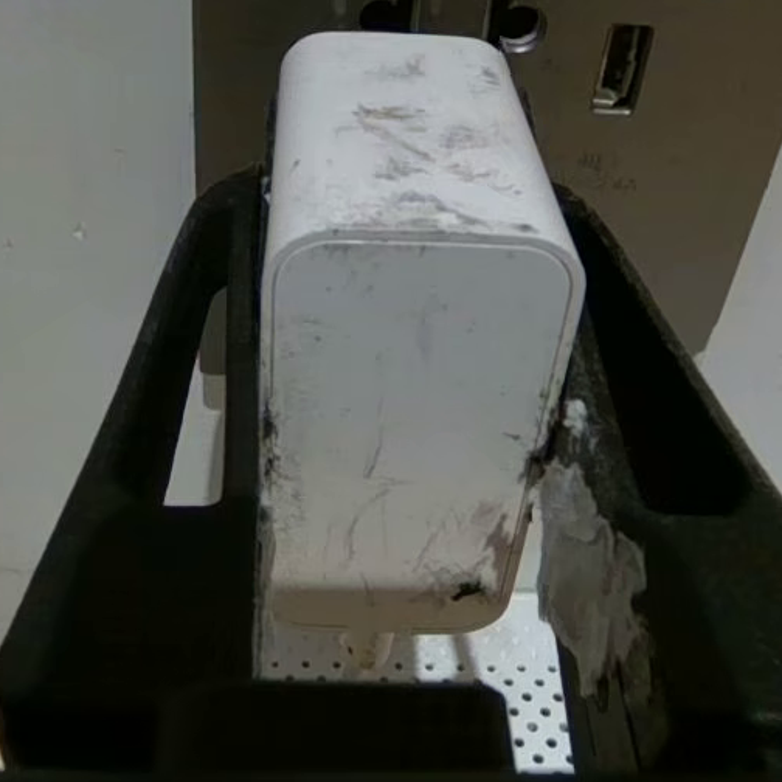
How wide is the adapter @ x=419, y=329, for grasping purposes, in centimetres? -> around 3.1 centimetres
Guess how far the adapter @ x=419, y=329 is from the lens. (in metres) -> around 0.098 metres
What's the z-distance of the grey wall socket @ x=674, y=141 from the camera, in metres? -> around 0.147 metres
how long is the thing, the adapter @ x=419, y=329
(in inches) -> around 2.9 inches
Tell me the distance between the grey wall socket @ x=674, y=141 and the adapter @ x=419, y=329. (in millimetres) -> around 69 millimetres
